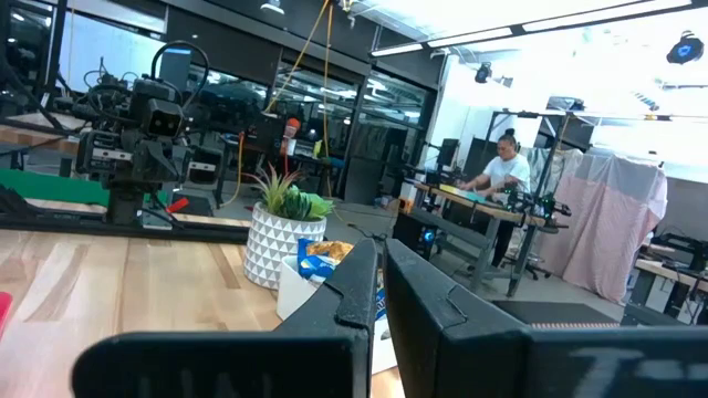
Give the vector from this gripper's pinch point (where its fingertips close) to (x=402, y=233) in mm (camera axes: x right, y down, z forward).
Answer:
(580, 415, 4131)

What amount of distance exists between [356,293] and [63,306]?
0.501m

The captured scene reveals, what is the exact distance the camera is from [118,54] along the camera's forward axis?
14.151ft

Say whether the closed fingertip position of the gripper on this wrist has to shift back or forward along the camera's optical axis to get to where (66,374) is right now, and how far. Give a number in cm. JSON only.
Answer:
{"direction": "forward", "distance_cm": 21.8}

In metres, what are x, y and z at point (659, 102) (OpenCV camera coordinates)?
(4.220, -1.298, 4.865)

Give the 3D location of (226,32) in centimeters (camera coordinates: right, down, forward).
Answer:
(-167.4, -219.1, 475.8)

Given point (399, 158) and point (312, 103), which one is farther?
point (399, 158)

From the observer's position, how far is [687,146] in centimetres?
460.8

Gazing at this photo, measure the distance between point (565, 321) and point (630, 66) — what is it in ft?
11.194

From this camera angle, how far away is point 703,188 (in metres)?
4.381

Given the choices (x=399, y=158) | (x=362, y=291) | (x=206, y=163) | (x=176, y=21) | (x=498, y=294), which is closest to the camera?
(x=362, y=291)

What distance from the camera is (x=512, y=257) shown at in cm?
410.7

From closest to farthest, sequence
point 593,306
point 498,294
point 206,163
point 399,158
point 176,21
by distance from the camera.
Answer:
1. point 206,163
2. point 498,294
3. point 593,306
4. point 176,21
5. point 399,158

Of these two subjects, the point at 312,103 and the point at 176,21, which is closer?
the point at 176,21

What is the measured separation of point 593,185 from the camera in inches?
189.96

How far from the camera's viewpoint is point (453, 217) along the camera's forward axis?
158.43 inches

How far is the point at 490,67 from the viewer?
5.561 metres

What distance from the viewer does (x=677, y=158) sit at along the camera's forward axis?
15.331ft

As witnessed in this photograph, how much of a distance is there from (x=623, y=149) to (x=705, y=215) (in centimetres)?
126.7

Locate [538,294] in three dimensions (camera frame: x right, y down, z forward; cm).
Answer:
(214.2, 112.3, 410.4)

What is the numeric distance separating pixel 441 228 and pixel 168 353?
393.6cm

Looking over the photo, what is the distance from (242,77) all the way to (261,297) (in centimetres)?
490.8

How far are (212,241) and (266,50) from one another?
480.2cm

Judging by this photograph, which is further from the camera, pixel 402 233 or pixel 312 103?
pixel 312 103

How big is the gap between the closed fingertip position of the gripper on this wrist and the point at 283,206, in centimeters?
51.2

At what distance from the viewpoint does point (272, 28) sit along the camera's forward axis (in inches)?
194.11

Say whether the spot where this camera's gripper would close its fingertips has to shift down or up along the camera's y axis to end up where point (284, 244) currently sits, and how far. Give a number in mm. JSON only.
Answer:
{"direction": "down", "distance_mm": 60}
